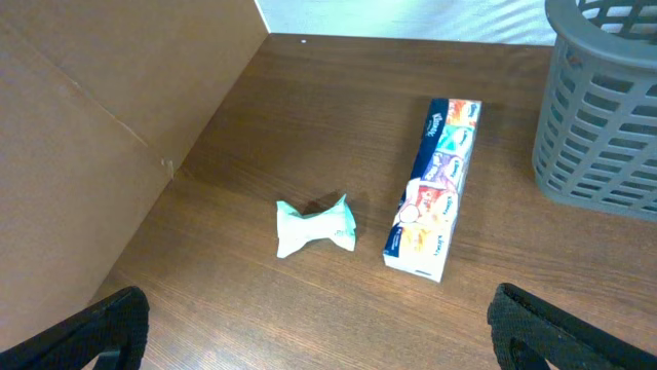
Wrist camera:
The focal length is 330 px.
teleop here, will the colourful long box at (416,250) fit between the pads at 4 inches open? yep
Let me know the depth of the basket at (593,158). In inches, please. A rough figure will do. 13 inches
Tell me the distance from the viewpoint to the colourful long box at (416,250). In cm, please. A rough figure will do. 41 centimetres
